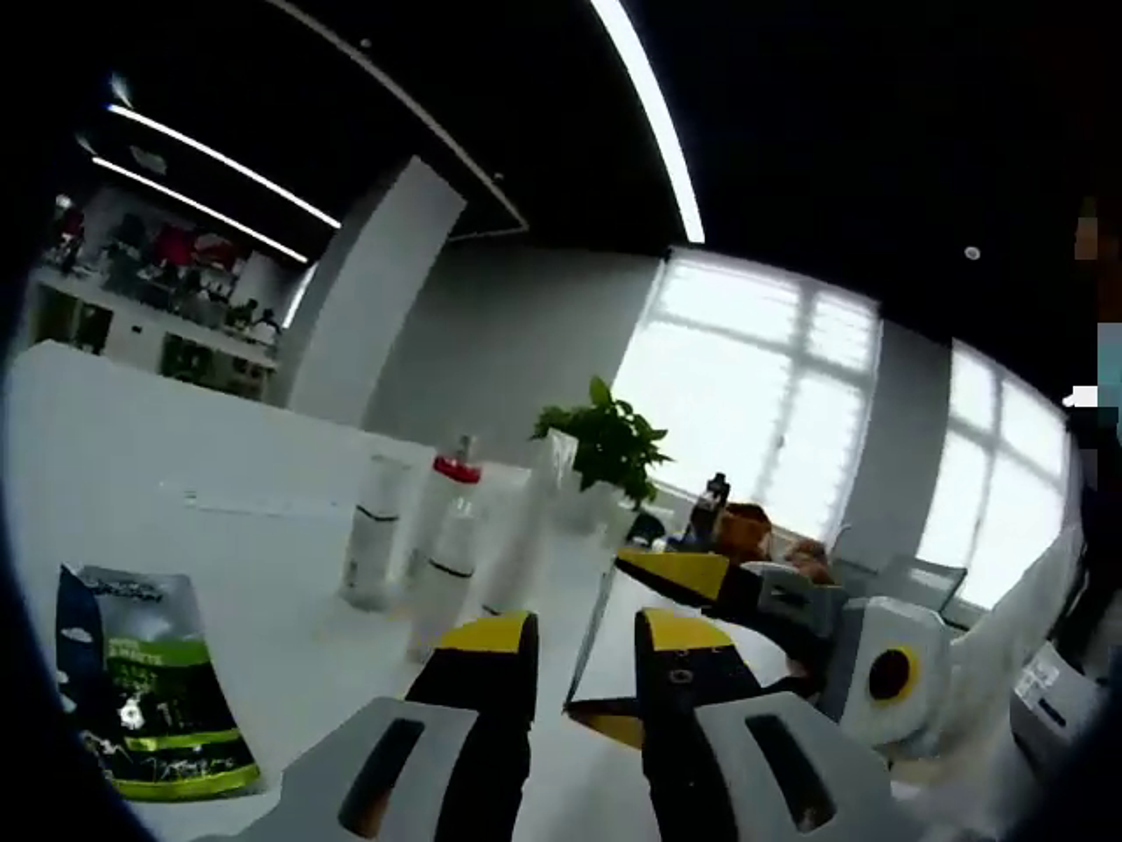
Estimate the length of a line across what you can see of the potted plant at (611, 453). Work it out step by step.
Actual size ≈ 29.4 cm
Edge pixels: (580, 407), (643, 500)
Apparent size = √((643 - 580)² + (500 - 407)²) = 112 px
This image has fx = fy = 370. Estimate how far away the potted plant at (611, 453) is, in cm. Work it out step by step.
Distance from the camera = focal length × actual size / apparent size = 370 × 29.4 / 112 = 97.1 cm
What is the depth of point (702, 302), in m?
2.350
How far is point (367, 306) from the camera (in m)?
2.258
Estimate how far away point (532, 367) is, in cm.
273.6
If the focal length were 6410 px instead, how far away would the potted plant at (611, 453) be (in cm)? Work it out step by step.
Distance from the camera = focal length × actual size / apparent size = 6410 × 29.4 / 112 = 1682.6 cm
